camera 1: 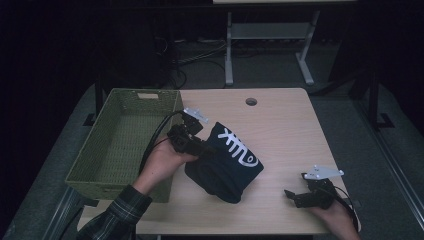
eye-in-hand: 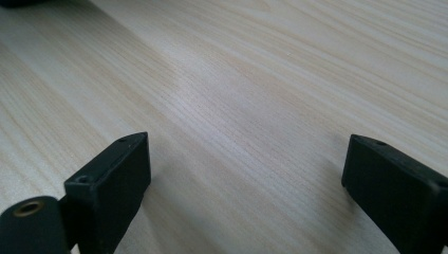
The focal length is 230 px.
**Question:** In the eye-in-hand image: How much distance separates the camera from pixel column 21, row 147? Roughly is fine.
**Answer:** 110 millimetres.

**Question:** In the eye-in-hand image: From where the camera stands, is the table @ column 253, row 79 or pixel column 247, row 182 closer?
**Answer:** Pixel column 247, row 182.

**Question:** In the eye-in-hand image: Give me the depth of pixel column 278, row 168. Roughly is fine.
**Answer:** 106 millimetres.

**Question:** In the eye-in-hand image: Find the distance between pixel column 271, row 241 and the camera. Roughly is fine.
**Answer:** 92 millimetres.

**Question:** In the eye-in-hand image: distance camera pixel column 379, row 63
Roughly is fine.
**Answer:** 135 millimetres.

